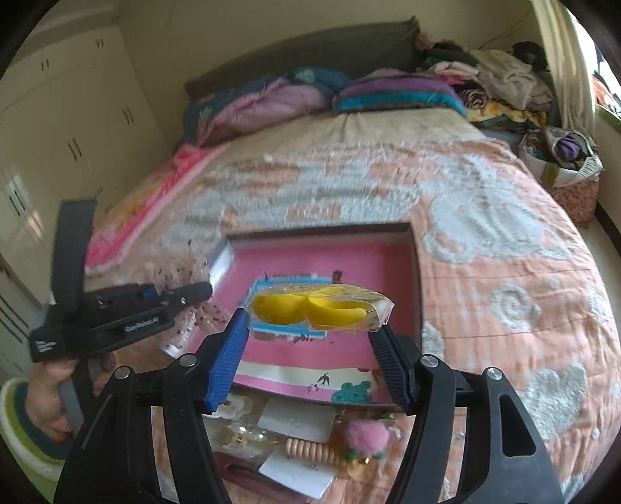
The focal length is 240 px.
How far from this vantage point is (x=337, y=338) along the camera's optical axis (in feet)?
0.790

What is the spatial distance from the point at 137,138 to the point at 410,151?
2.763 meters

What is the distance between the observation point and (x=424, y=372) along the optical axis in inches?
2.53

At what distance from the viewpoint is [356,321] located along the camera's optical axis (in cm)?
9.5

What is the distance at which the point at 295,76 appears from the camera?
3.317 feet

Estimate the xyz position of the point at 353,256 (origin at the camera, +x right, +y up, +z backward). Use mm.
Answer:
(61, -3, -322)

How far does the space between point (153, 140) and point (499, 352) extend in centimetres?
316.0

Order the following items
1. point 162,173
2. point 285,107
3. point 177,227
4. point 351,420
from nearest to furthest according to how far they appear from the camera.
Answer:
point 351,420 < point 177,227 < point 285,107 < point 162,173

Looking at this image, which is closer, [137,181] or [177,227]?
[177,227]

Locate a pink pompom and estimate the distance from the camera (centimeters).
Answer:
(367,436), 14.0 centimeters

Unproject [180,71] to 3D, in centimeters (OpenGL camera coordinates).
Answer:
(-134.0, 191.6, -165.3)

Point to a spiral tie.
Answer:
(311, 452)

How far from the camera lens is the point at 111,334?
103 millimetres

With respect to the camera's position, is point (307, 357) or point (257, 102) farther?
point (257, 102)

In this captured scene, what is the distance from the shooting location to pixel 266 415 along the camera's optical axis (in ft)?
0.620

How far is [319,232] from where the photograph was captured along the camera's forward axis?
342 millimetres

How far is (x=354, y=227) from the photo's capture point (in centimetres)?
32.0

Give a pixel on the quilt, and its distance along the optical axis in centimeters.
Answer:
[505, 271], 22.7 centimeters

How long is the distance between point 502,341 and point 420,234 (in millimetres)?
192

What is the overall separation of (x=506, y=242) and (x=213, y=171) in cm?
90.2

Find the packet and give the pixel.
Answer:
(318,308)
